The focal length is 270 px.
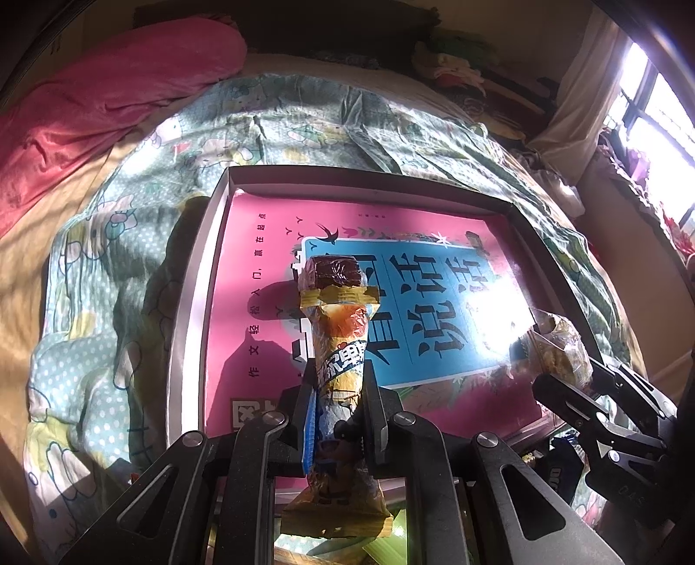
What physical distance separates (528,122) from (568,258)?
1.606 meters

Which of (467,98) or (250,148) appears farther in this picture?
(467,98)

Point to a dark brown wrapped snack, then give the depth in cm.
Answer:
(332, 272), 14.9 cm

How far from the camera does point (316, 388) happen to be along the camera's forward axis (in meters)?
0.100

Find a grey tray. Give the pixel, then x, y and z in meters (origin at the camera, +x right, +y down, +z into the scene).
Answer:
(191,304), at (-0.081, 0.004, 0.128)

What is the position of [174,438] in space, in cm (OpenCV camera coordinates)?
(-6.9, 5.8, 8.4)

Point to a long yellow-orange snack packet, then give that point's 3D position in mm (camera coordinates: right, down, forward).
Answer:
[343,330], at (1, 14, 110)

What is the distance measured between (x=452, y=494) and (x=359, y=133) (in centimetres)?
42.3

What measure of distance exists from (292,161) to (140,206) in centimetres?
16.6

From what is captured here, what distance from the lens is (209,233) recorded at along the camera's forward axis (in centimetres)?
15.7

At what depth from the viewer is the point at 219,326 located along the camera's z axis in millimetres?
142

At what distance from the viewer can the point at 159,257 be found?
149 mm

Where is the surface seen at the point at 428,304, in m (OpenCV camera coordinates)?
(0.059, 0.005, 0.179)

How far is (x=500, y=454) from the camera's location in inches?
2.24

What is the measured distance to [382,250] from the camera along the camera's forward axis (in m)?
0.202

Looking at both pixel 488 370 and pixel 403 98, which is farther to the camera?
pixel 403 98

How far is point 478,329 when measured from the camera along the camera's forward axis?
0.175 meters

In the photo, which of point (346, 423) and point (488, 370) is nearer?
point (346, 423)

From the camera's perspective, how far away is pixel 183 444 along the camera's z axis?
62 millimetres

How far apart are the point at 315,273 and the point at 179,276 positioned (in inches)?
3.54
